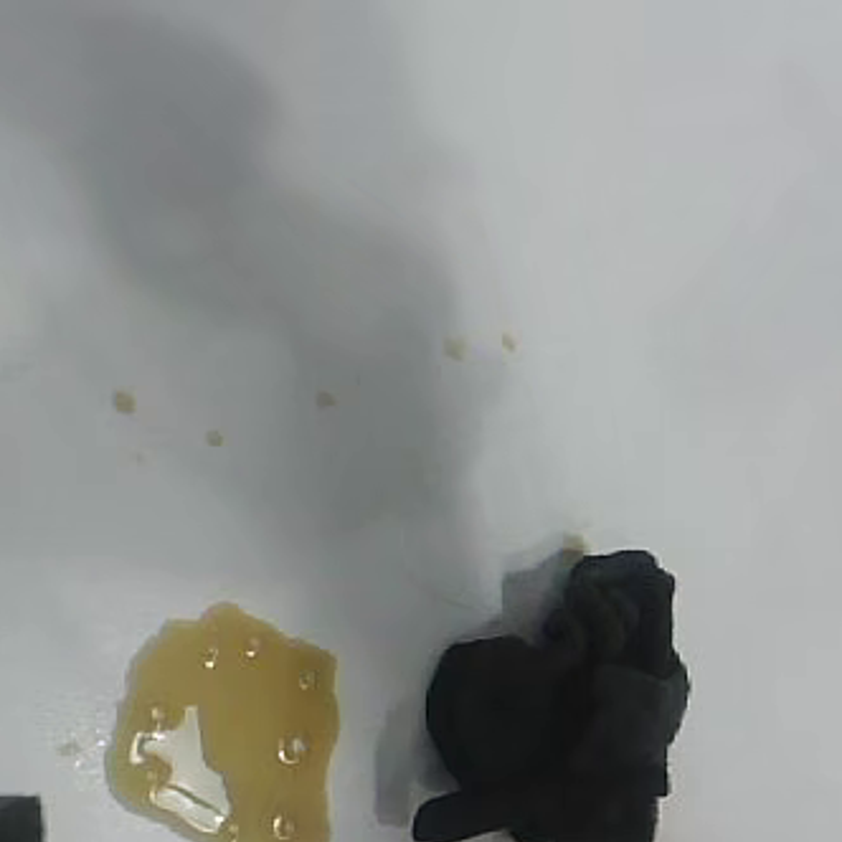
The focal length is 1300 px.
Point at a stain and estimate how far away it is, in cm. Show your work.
Position in the image: (270, 718)
Opposite edges: (189, 836), (285, 638)
Size in the image = √((285 − 189)² + (836 − 638)²) = 220 px
Real size ≈ 5.5 cm
Depth = focal length × real size ÷ size in the image = 1300 × 5.5 ÷ 220 = 32.5 cm
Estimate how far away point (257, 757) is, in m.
0.322
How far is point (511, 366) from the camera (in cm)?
40.9
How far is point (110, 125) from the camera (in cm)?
31.2
